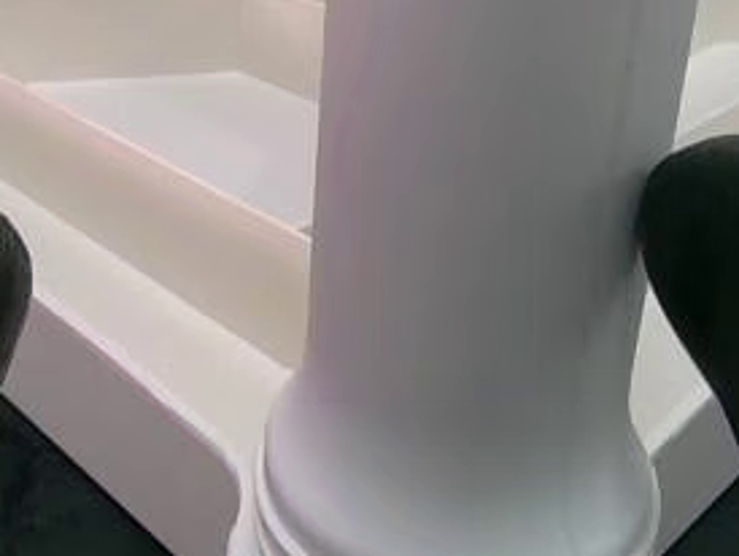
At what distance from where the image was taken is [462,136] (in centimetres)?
9.1

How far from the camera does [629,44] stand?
0.298 ft

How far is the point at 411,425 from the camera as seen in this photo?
10.5cm

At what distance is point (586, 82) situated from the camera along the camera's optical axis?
0.296 feet

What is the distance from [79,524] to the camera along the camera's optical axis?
0.588 feet

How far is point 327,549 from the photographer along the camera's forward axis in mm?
111

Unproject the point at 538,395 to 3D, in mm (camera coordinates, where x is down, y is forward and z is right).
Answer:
(10, 105, 15)

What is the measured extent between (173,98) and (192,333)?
0.139 meters

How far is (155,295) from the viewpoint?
235 millimetres

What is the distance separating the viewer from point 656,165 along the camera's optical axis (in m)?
0.094

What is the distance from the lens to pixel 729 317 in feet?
0.287

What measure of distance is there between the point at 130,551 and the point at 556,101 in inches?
4.54

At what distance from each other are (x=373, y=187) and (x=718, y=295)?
29 mm

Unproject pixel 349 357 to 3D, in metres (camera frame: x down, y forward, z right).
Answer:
(0.007, 0.105, -0.002)

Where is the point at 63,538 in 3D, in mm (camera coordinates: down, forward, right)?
(41, 177, -50)
